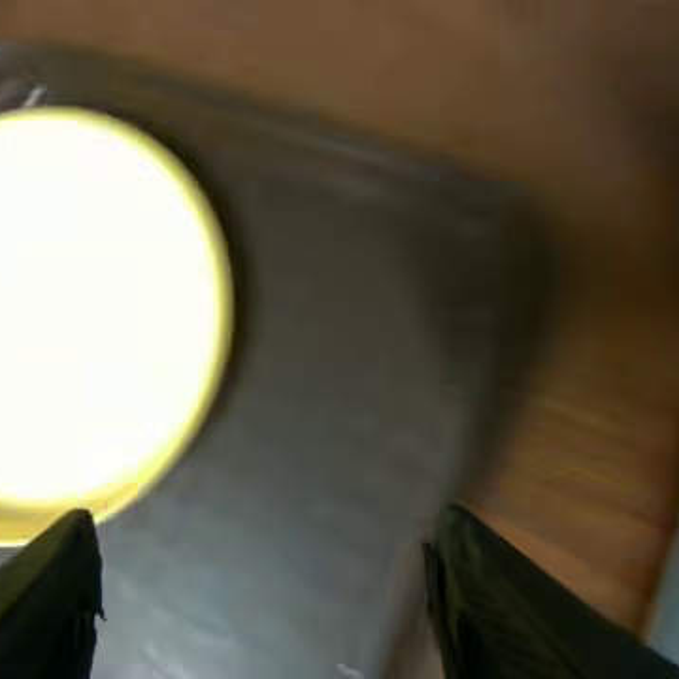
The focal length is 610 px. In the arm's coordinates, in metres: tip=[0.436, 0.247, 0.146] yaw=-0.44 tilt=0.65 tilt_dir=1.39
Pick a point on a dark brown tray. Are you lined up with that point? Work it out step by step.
Dark brown tray: at (261, 568)
Spot straight below the gripper: (328, 500)
Offset right in the image: about -0.028 m
Offset up in the image: about -0.028 m
Image right, in the arm's axes = (cos(yaw), sin(yaw)) = (cos(-0.44), sin(-0.44)) = (0.905, -0.426)
Image up, in the arm's axes = (-sin(yaw), cos(yaw)) = (0.426, 0.905)
Move = offset right * image right + offset up * image up = -0.028 * (0.905, -0.426) + (-0.028) * (0.426, 0.905) = (-0.037, -0.013) m
Goal = tip + move = (0.436, 0.247) + (-0.037, -0.013) = (0.399, 0.234) m
Length of the move = sqrt((-0.037)^2 + (-0.013)^2) = 0.039 m
Lined up (within 0.02 m)? 0.039 >= 0.02, so no
